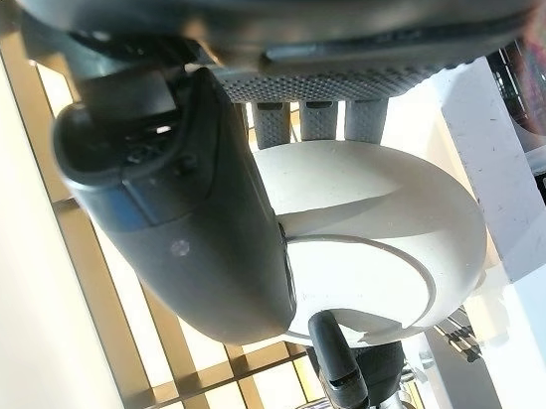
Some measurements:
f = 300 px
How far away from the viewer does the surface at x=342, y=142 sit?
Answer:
The camera is 4.9 inches from the surface at x=342, y=142.
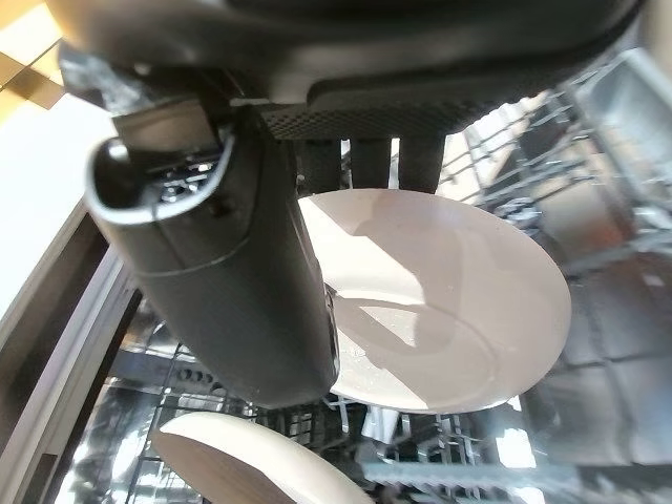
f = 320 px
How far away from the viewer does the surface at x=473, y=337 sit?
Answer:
The camera is 5.2 inches from the surface at x=473, y=337.
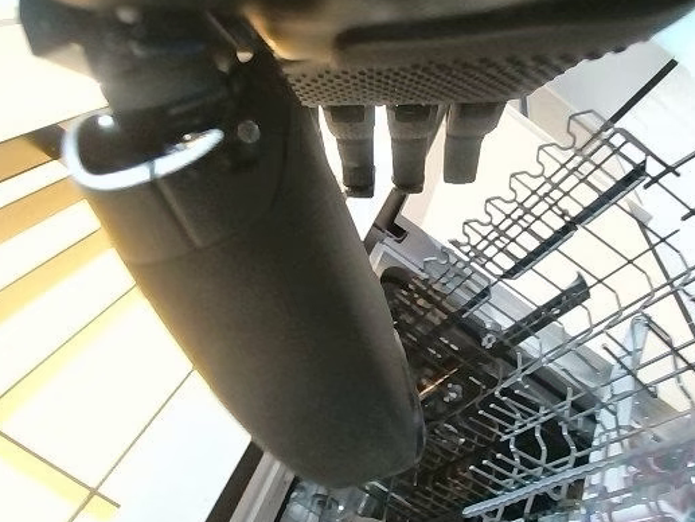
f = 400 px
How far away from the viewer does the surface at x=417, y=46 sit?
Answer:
The camera is 2.0 inches from the surface at x=417, y=46.
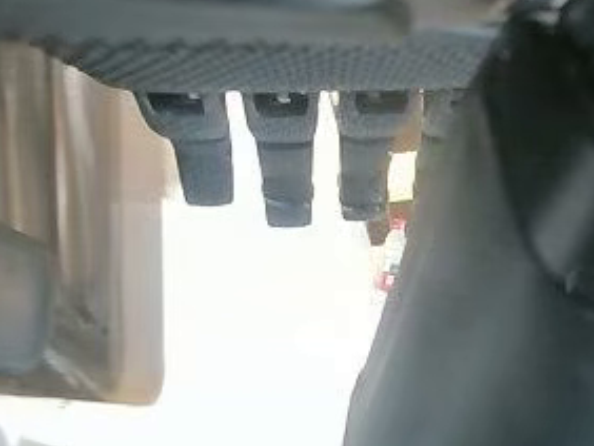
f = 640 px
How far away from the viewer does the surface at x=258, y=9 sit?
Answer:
The camera is 2.2 inches from the surface at x=258, y=9.
